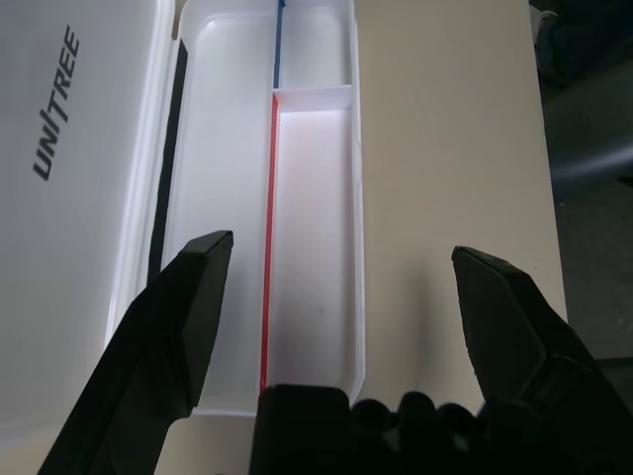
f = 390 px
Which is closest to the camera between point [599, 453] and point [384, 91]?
Point [599, 453].
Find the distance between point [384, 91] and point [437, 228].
7.3 cm.
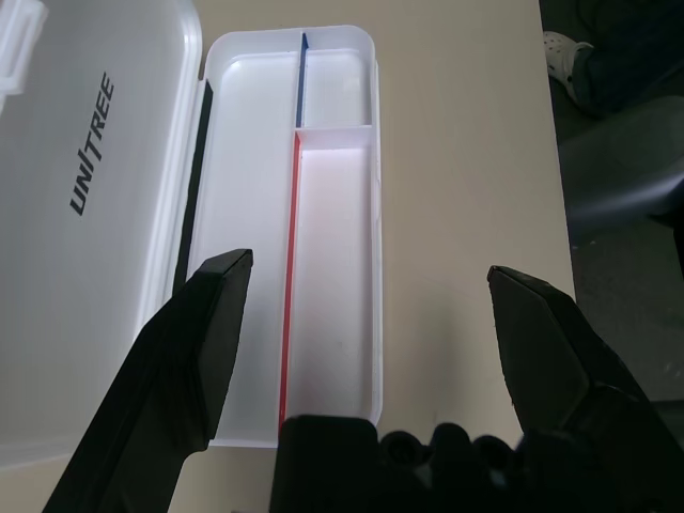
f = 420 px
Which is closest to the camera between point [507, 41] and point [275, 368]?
Point [275, 368].
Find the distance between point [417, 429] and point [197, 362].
10.8 cm.
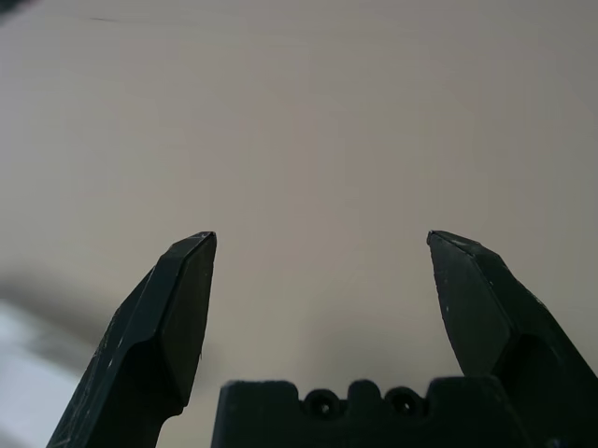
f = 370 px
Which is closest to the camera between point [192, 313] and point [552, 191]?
Point [192, 313].
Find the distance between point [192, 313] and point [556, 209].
25.4 cm.
